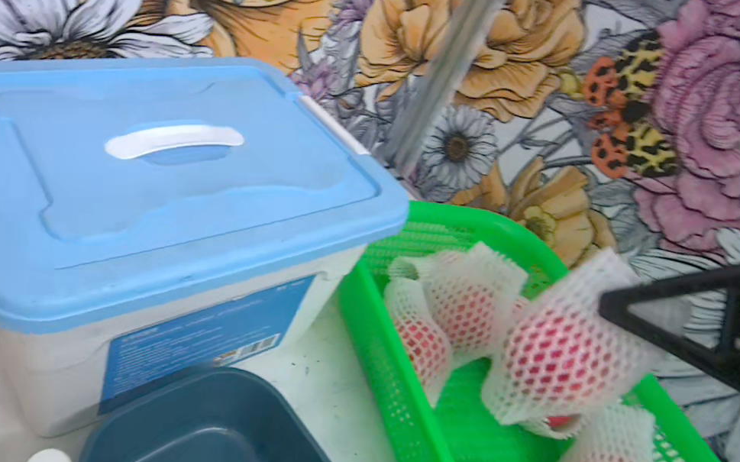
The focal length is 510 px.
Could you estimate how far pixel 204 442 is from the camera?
15.40 inches

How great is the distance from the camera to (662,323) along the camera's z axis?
369mm

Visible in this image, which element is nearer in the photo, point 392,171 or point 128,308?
point 128,308

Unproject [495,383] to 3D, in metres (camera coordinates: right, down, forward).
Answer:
(0.087, 0.109, 0.416)

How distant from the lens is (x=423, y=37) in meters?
0.81

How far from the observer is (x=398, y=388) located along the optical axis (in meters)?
0.45

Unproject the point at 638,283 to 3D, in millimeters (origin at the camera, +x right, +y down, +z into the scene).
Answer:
(159, 33, 376)

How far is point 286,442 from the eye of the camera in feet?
1.26

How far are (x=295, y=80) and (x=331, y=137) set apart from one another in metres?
0.24

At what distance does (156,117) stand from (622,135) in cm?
57.7

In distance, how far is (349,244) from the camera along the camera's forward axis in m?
0.38

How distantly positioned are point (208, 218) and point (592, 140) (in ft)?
1.90

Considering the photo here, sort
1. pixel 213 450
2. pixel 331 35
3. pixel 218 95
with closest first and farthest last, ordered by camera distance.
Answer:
pixel 213 450, pixel 218 95, pixel 331 35

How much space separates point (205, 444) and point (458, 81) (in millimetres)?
659

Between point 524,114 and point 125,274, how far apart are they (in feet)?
2.19

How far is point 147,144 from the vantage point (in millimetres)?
351

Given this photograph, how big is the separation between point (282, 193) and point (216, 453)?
204 millimetres

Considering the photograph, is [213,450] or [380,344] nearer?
[213,450]

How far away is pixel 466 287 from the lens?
535 mm

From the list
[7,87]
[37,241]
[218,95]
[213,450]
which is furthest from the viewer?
[218,95]

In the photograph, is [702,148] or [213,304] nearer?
[213,304]

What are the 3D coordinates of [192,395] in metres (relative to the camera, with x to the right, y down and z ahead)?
(-0.135, 0.117, 0.364)

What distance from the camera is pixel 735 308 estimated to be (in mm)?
345
